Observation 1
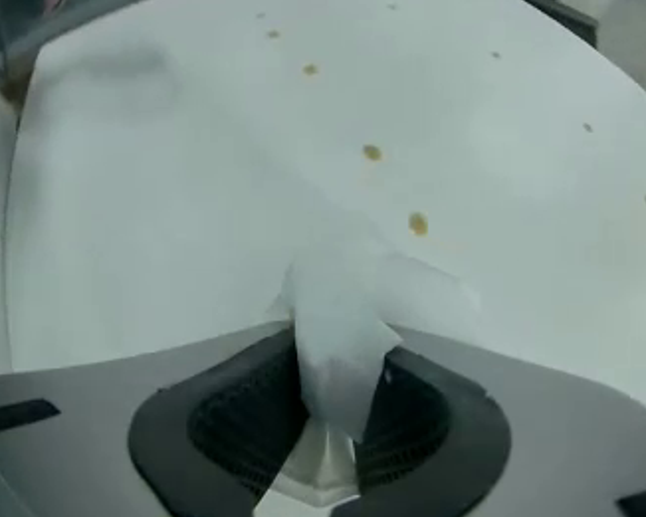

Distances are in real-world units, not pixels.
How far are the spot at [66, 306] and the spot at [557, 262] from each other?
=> Around 27.8 centimeters.
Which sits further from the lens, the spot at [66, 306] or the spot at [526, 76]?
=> The spot at [526, 76].
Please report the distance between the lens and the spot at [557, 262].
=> Around 14.9 centimeters.
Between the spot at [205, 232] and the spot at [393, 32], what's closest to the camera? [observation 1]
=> The spot at [205, 232].
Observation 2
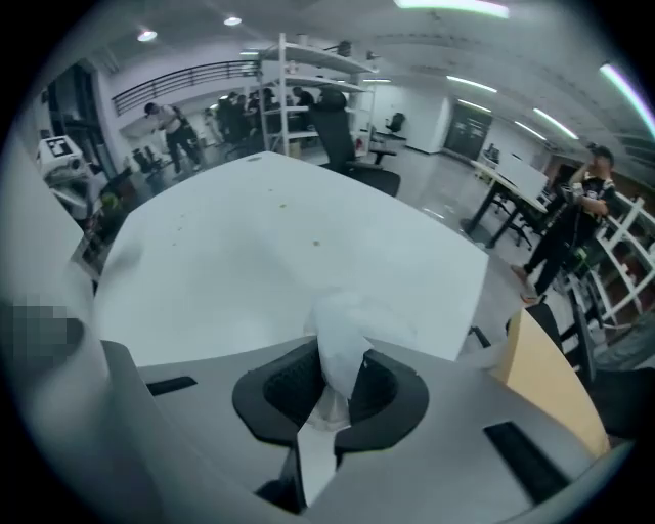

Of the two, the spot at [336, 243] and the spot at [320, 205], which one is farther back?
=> The spot at [320, 205].
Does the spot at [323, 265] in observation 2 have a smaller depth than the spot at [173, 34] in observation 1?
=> Yes.
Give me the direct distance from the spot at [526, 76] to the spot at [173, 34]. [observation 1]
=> Around 34.3 centimeters.
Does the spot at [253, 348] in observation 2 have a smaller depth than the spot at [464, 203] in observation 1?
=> Yes.
